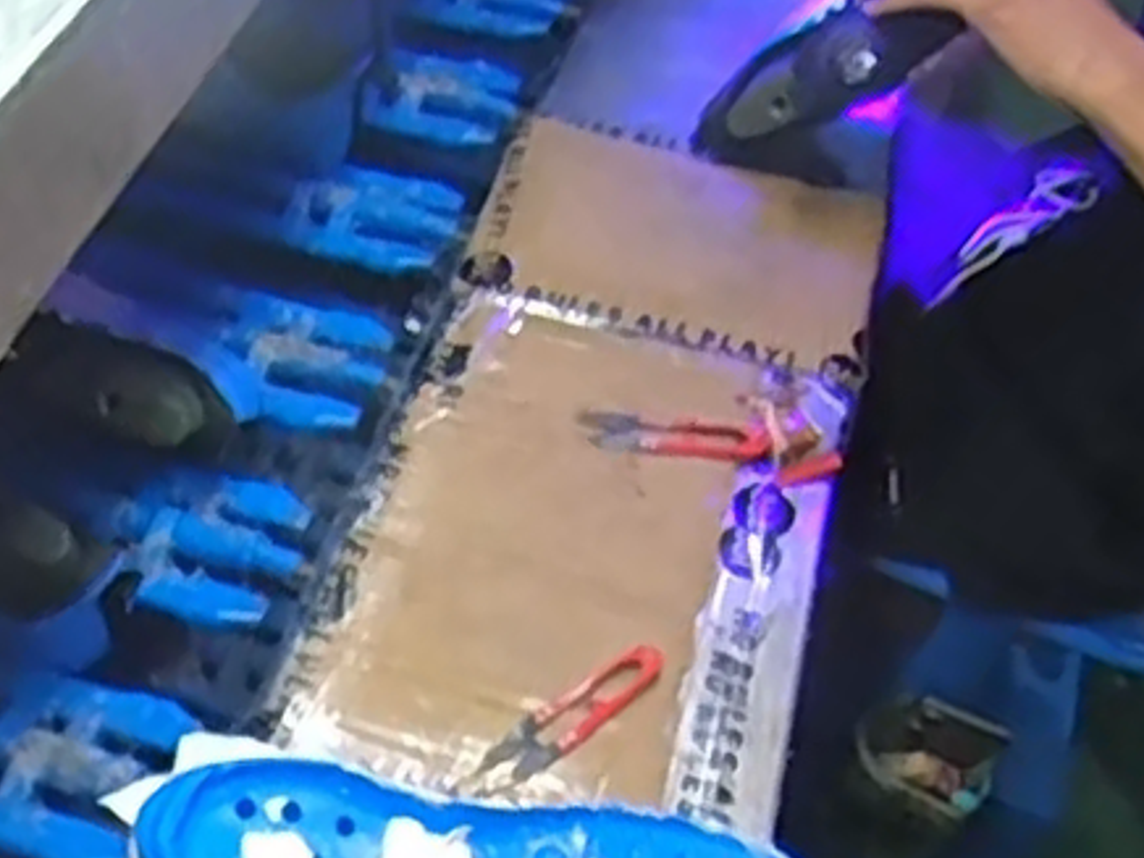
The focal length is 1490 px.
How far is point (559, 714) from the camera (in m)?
0.676
